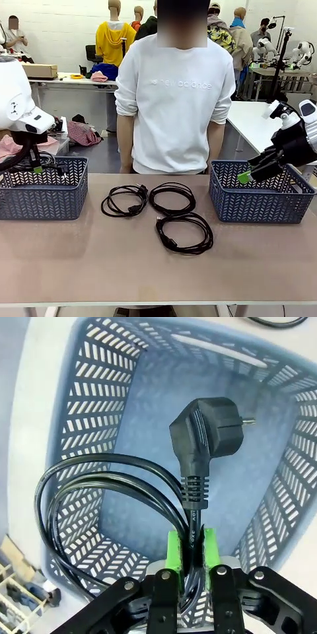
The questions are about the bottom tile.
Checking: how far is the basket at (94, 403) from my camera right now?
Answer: 231 mm from the camera.
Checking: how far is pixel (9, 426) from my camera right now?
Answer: 1636 mm from the camera.
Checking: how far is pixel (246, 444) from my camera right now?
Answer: 265 mm from the camera.
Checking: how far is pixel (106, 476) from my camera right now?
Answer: 147 mm from the camera.
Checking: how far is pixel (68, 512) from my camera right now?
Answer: 268 mm from the camera.
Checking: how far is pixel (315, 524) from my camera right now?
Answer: 266 mm from the camera.
